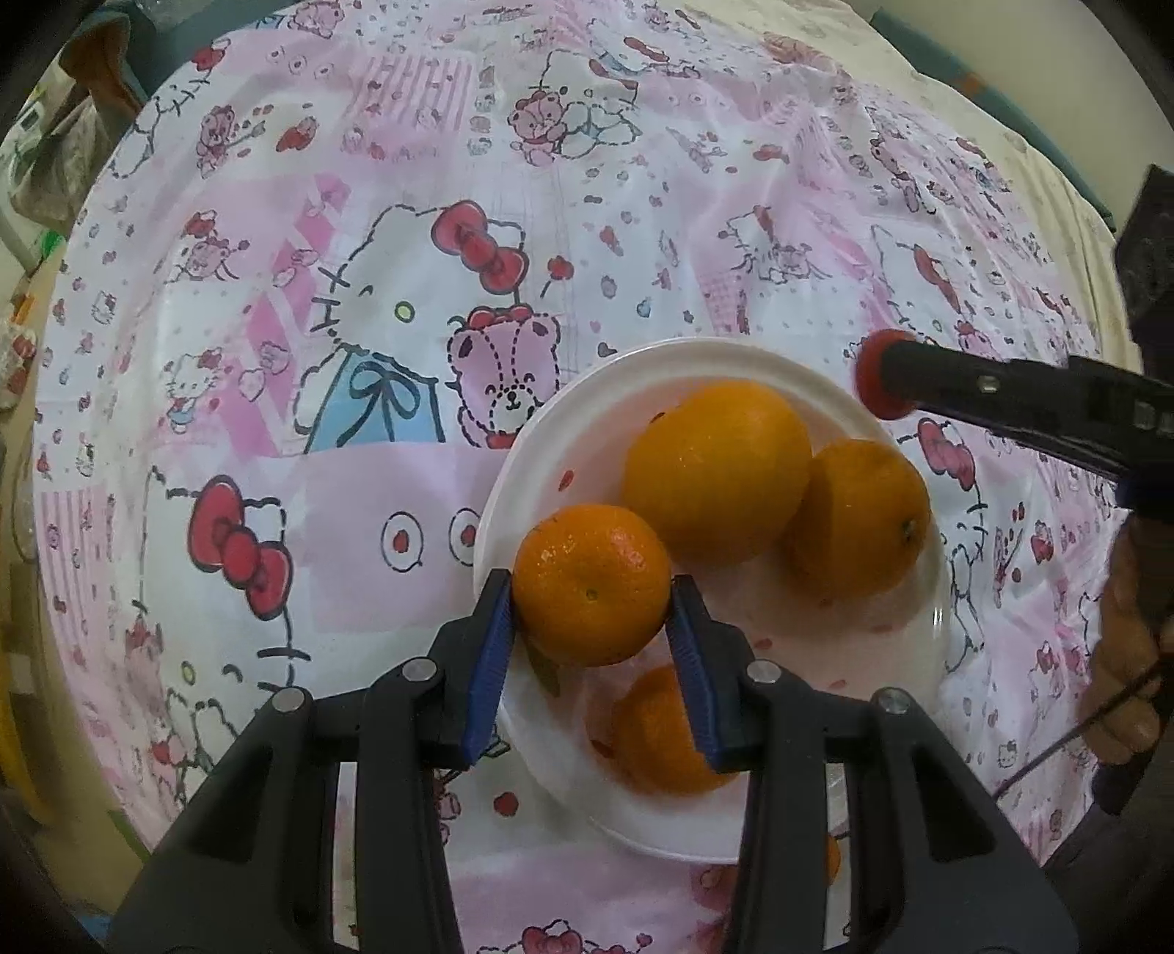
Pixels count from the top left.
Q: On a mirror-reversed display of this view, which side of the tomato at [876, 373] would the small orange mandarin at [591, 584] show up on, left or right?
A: right
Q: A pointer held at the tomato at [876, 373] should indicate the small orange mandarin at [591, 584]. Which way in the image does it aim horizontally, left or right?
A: left
